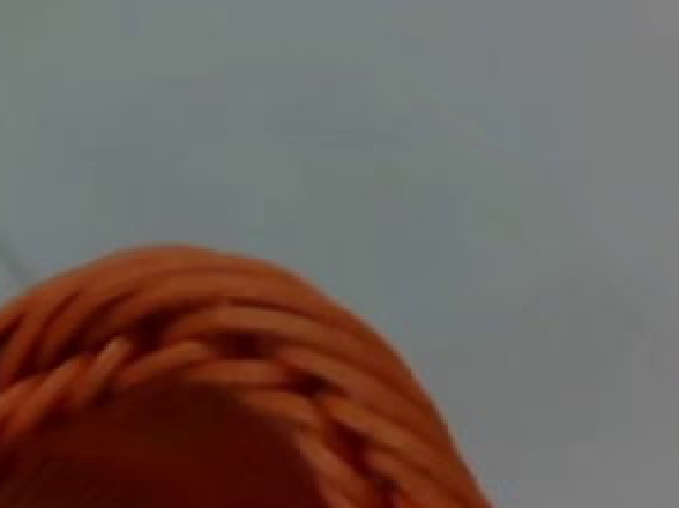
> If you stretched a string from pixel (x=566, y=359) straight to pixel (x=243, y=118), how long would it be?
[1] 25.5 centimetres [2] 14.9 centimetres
2
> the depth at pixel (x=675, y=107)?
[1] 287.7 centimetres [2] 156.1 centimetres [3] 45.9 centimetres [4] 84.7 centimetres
3
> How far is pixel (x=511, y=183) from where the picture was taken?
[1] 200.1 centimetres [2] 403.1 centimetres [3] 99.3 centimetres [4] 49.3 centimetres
4
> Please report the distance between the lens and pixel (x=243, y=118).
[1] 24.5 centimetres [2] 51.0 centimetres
2
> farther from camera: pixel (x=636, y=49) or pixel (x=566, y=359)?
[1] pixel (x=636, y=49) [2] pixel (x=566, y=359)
2
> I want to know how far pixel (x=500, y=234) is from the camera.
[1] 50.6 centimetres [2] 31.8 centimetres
1
